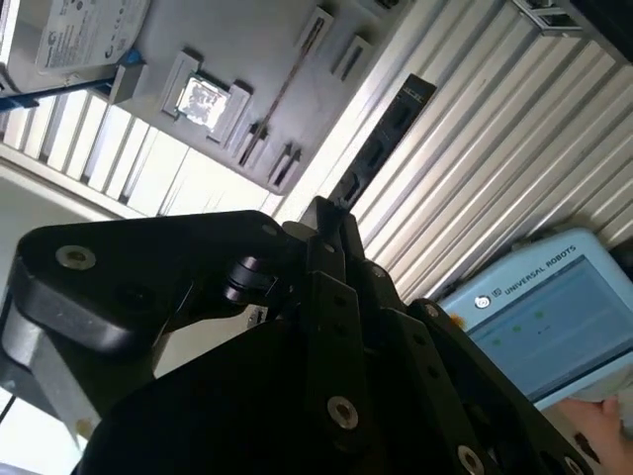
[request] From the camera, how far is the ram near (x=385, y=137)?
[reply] The depth at the ram near (x=385, y=137) is 14.0 cm.
